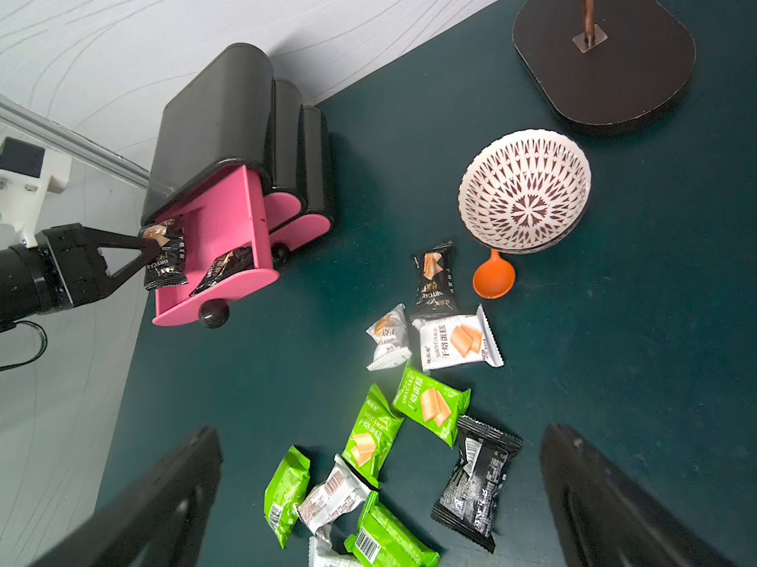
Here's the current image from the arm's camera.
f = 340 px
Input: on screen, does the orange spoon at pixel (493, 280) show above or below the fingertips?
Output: Above.
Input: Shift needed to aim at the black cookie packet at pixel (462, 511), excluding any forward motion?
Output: Right by 3 in, down by 9 in.
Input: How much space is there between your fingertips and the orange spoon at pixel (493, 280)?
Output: Roughly 11 in.
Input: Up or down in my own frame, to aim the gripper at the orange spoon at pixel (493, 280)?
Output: Down.
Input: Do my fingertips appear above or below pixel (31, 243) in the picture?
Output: Below.
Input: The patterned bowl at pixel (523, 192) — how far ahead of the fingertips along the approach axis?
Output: Roughly 11 in.
